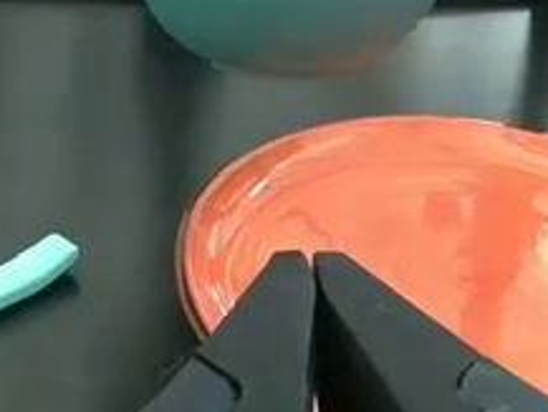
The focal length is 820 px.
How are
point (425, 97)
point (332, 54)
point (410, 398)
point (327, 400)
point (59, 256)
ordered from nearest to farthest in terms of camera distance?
point (410, 398) → point (327, 400) → point (332, 54) → point (59, 256) → point (425, 97)

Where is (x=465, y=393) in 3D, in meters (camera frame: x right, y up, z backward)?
(0.016, -0.015, -0.069)

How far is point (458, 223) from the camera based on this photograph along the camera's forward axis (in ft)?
1.366

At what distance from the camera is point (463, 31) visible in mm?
674

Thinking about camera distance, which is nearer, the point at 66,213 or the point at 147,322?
the point at 147,322

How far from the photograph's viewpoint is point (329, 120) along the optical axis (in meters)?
0.525

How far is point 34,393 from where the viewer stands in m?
0.316

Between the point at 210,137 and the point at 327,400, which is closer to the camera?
the point at 327,400

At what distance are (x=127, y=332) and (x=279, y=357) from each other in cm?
28.2

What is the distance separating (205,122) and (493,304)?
0.224m

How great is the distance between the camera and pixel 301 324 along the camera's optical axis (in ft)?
0.272

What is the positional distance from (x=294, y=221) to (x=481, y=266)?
9.0 cm

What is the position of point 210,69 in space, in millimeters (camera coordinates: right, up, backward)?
(-46, 98, -581)

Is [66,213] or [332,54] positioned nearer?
[332,54]

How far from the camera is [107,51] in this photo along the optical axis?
0.600 meters

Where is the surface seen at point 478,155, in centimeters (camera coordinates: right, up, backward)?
(11.2, 2.8, -45.4)

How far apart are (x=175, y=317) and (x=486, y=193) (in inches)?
7.18

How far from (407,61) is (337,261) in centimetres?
53.1

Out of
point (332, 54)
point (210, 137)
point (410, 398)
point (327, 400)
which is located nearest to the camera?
point (410, 398)

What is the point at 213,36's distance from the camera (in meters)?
0.323

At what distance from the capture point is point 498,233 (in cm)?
40.9

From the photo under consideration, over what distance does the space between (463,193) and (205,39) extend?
0.586ft

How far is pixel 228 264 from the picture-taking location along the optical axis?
14.28 inches
